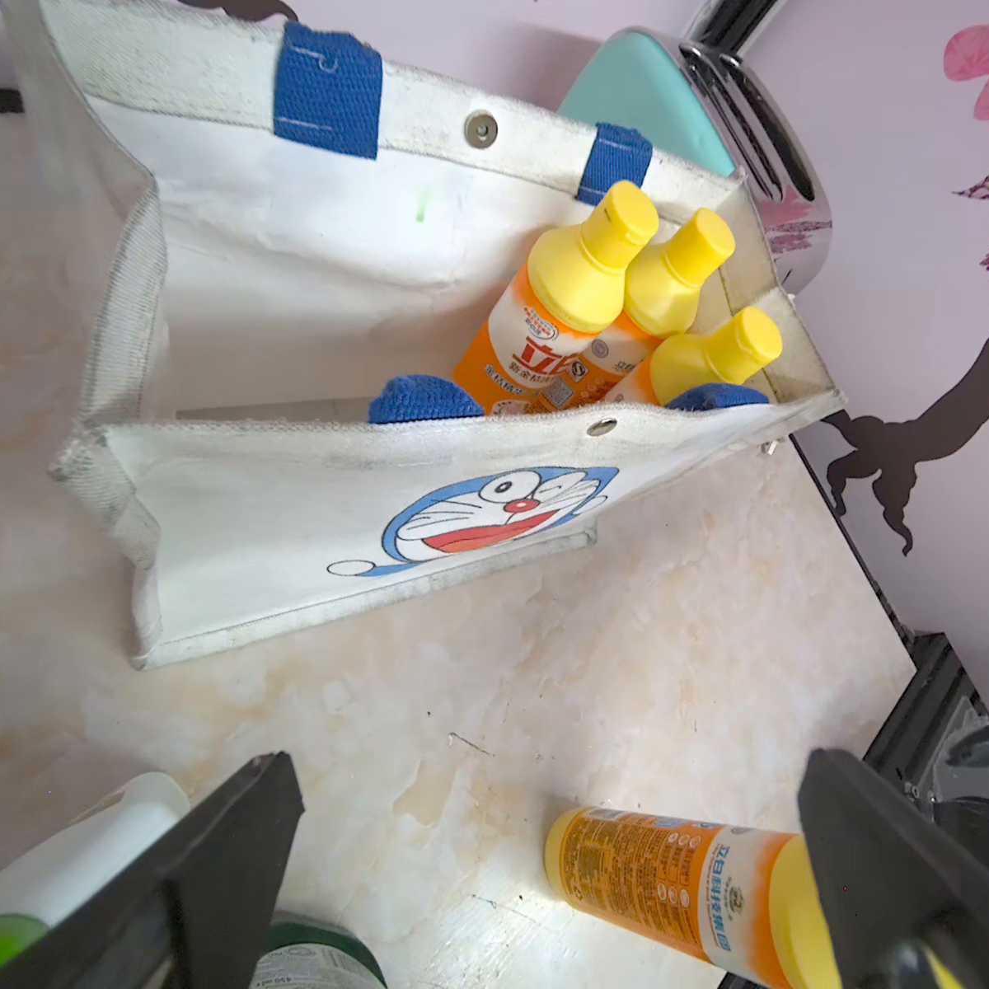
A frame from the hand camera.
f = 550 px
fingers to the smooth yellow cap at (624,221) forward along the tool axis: 0.201 metres.
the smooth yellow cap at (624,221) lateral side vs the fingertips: Right.
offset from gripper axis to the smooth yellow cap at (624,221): 0.035 metres to the right, then 0.071 metres up.
